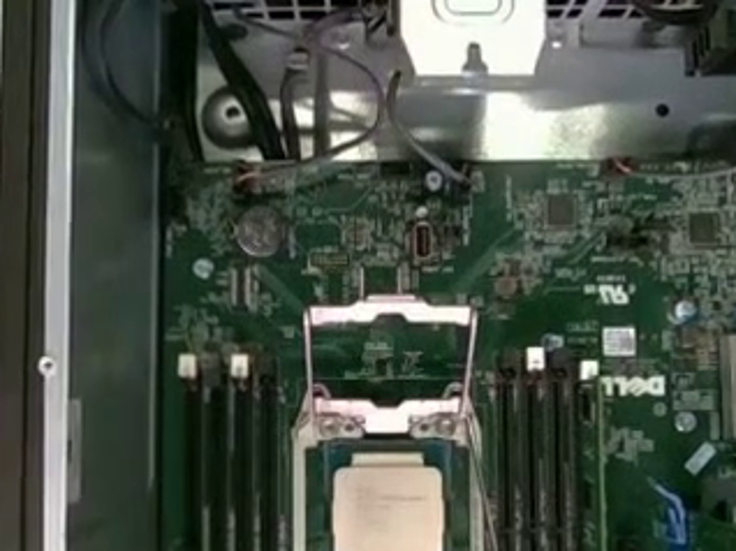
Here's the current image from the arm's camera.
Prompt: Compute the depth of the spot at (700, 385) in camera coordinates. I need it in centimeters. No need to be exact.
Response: About 37 cm

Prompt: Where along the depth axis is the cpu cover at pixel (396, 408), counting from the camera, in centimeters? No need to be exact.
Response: About 37 cm

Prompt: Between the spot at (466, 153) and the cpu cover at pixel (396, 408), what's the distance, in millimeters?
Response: About 115 mm

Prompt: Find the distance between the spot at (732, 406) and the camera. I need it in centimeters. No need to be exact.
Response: About 36 cm

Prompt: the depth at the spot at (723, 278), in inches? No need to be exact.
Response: About 15 in

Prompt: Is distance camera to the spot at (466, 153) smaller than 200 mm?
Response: No

